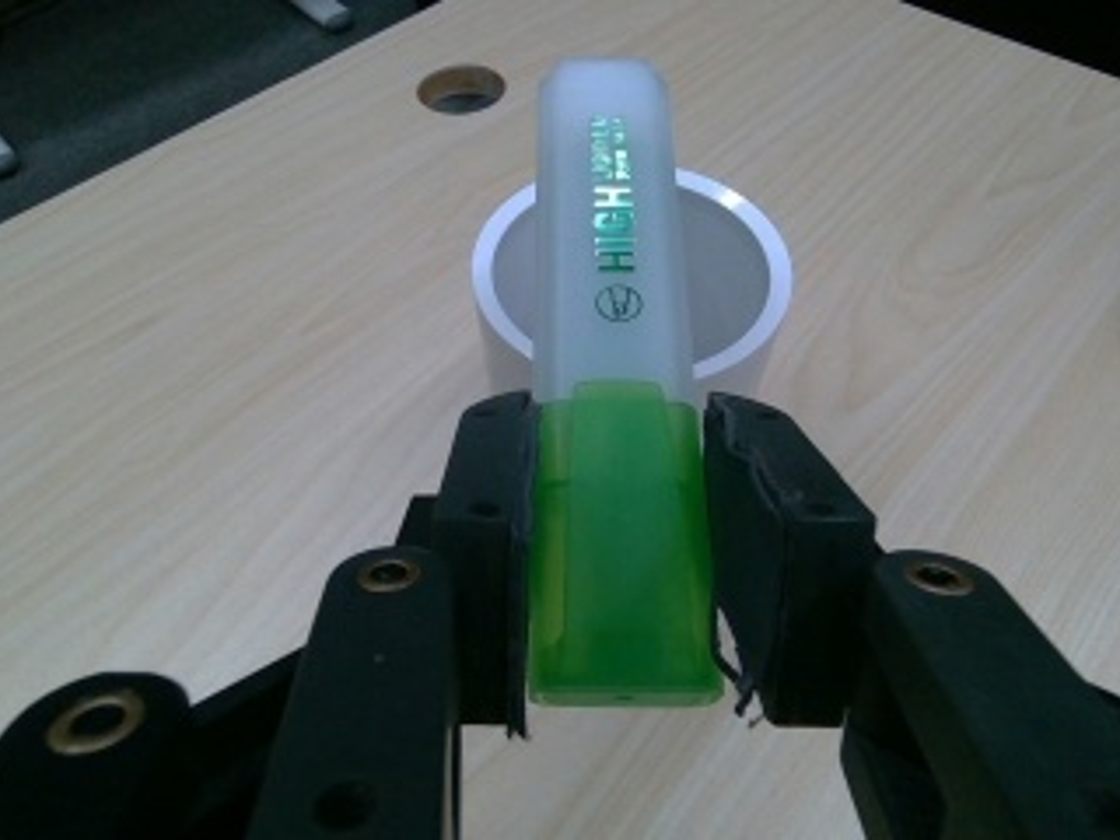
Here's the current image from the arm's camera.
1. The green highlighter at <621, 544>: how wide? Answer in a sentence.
For the green highlighter at <621, 544>, the width is 2.0 centimeters.
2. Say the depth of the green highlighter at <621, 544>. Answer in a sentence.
The camera is separated from the green highlighter at <621, 544> by 8.3 centimeters.
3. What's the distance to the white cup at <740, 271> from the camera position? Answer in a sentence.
The distance between the lens and the white cup at <740, 271> is 22.2 centimeters.
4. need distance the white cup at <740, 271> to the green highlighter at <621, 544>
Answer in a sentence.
The direct distance between the white cup at <740, 271> and the green highlighter at <621, 544> works out to 15.8 centimeters.
